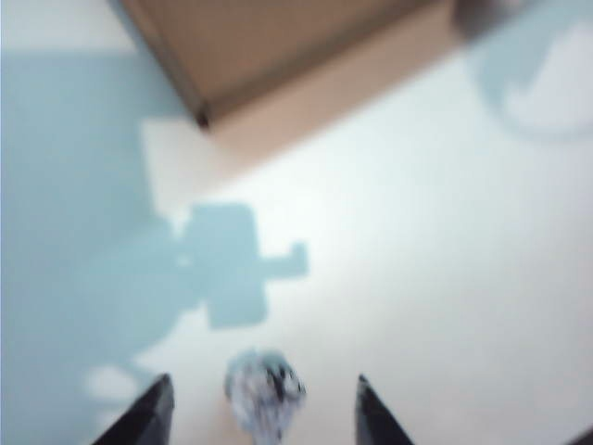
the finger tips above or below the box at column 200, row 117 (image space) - below
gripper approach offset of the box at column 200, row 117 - 14.5 cm
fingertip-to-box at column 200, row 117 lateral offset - 4.4 cm to the left
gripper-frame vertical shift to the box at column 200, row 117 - 2.4 cm up
